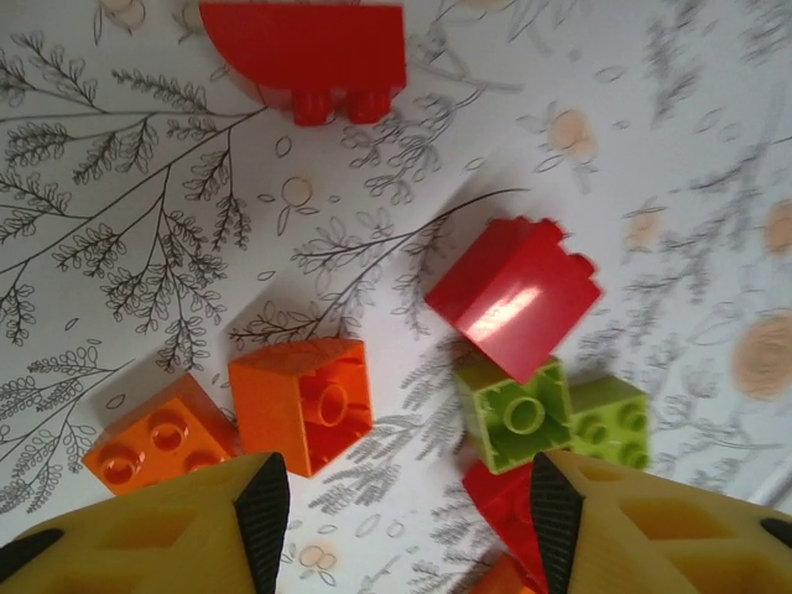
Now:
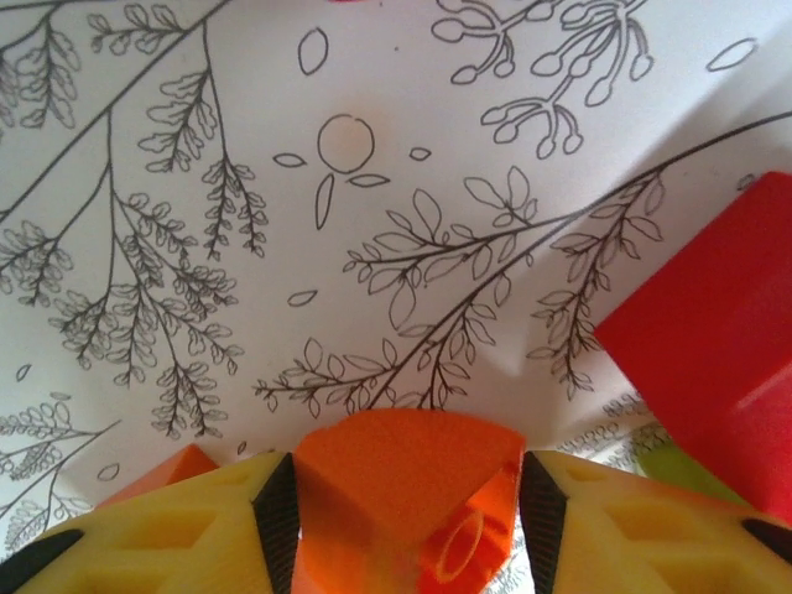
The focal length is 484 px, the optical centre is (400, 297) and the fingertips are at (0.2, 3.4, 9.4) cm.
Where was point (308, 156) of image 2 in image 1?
[276, 196]
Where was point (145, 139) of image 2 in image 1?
[187, 182]
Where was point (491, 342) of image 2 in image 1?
[372, 304]
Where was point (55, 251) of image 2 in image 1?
[116, 242]
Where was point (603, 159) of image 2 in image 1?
[423, 206]
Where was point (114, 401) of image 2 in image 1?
[132, 345]
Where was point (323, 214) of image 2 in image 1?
[282, 227]
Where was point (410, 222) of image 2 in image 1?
[328, 233]
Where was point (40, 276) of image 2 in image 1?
[102, 258]
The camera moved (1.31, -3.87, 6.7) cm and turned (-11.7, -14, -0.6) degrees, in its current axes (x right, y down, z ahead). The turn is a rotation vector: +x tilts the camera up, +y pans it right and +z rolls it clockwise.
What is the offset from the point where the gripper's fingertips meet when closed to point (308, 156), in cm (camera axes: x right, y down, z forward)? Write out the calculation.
Same point in image 1: (276, 196)
Lens distortion: small
With the camera's turn undone = (276, 196) rotated by (11.7, 14, 0.6) degrees = (395, 91)
Parallax in x = 395 - 308 = 87 px
Pixels from centre = 395 - 400 = -5 px
Depth = (focal length · move right - pixels from centre · move ahead) / parallax = (484 · 1.31 - (-5) · 6.7) / 87 = (634.04 - (-33.5)) / 87 = 667.54 / 87 = 7.7 cm
Right of the camera = (x - centre x) · depth / focal length = (308 - 400) · 7.7 / 484 = -1.5 cm
Down from the camera = (y - centre y) · depth / focal length = (156 - 297) · 7.7 / 484 = -2.2 cm
From the fingertips = (right, down, depth) - fingertips = (-1.5, -2.2, 7.7) - (0.2, 3.4, 9.4) = (-1.7, -5.6, -1.7) cm
Between the fingers? no
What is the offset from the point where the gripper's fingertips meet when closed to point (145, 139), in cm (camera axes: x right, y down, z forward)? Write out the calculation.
Same point in image 1: (187, 182)
Lens distortion: small
With the camera's turn undone = (187, 182) rotated by (11.7, 14, 0.6) degrees = (309, 82)
Parallax in x = 309 - 145 = 164 px
Pixels from centre = 309 - 400 = -91 px
Depth = (focal length · move right - pixels from centre · move ahead) / parallax = (484 · 1.31 - (-91) · 6.7) / 164 = (634.04 - (-609.7)) / 164 = 1243.74 / 164 = 7.6 cm
Right of the camera = (x - centre x) · depth / focal length = (145 - 400) · 7.6 / 484 = -4.0 cm
Down from the camera = (y - centre y) · depth / focal length = (139 - 297) · 7.6 / 484 = -2.5 cm
From the fingertips = (right, down, depth) - fingertips = (-4.0, -2.5, 7.6) - (0.2, 3.4, 9.4) = (-4.2, -5.9, -1.8) cm
Between the fingers? no
